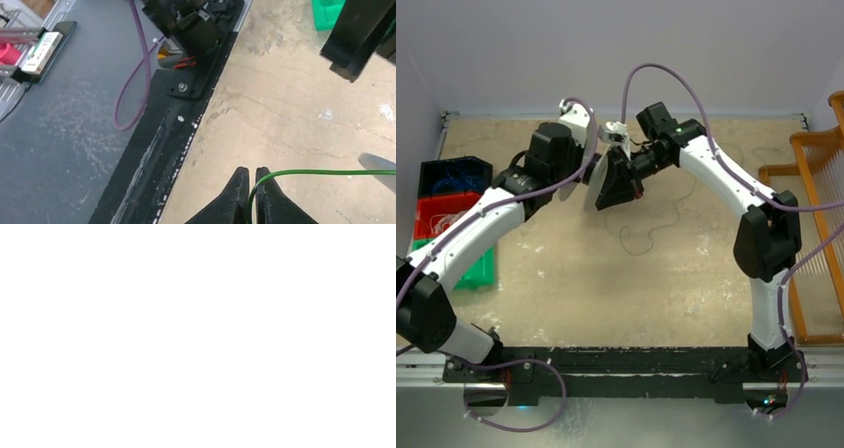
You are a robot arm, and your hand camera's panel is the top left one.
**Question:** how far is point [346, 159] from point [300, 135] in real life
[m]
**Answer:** around 0.065 m

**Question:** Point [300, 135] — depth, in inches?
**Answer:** around 15.6 in

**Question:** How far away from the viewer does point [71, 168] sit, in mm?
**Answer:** around 580 mm

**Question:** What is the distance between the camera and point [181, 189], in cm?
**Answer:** around 45.1 cm

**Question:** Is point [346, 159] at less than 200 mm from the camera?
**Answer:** no

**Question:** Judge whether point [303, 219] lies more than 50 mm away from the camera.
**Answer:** yes

